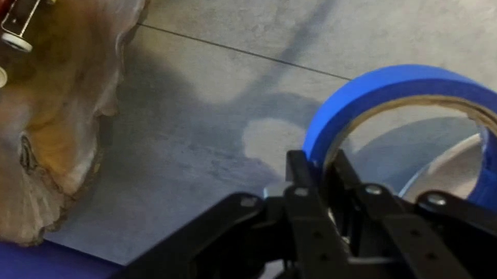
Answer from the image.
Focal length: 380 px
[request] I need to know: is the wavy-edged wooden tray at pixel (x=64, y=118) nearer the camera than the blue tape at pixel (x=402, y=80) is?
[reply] No
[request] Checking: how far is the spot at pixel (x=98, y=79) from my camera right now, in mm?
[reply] Around 291 millimetres
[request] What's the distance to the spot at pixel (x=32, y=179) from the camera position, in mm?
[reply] Around 312 millimetres
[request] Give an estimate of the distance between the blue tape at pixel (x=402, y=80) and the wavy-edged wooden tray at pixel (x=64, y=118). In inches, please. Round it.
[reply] Around 10 inches
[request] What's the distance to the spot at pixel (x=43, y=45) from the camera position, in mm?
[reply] Around 312 millimetres
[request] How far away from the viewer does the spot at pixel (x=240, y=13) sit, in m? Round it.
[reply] Around 0.29 metres
